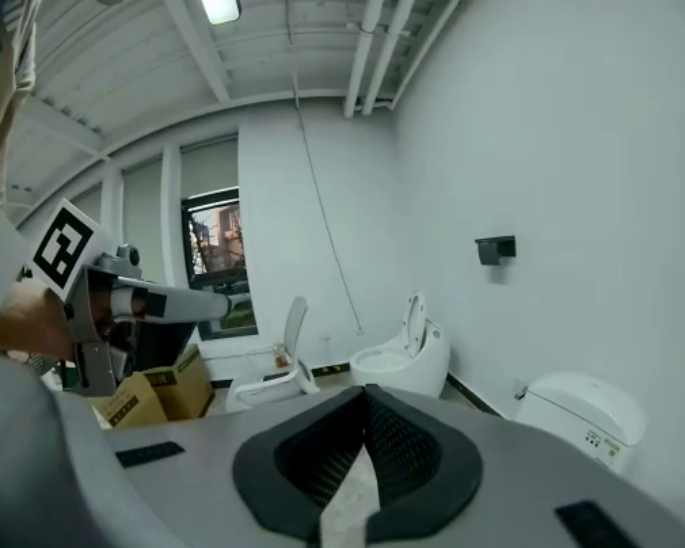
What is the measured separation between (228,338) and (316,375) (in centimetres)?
96.4

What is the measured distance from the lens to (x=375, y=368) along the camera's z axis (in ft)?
3.764

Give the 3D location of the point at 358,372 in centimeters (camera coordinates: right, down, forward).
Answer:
(8.9, 58.7, 114.6)

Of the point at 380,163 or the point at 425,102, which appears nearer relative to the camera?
the point at 425,102

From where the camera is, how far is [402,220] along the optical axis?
1.832 meters

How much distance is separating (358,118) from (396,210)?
39.78 inches

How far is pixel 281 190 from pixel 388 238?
1.041 m

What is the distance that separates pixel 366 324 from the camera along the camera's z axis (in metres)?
1.850

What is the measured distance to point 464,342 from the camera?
118.5cm

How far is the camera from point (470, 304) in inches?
43.63

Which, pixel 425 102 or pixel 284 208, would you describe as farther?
pixel 284 208

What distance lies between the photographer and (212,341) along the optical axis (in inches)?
74.43

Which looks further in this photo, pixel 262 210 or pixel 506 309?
pixel 262 210

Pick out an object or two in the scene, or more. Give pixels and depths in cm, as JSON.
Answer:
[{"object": "round toilet", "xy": [406, 350], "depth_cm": 129.9}]

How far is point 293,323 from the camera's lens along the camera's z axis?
109.2cm

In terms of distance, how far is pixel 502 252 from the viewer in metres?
0.791

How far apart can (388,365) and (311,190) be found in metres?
1.535

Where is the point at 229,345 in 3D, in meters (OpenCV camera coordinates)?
(-1.092, 0.664, 1.809)
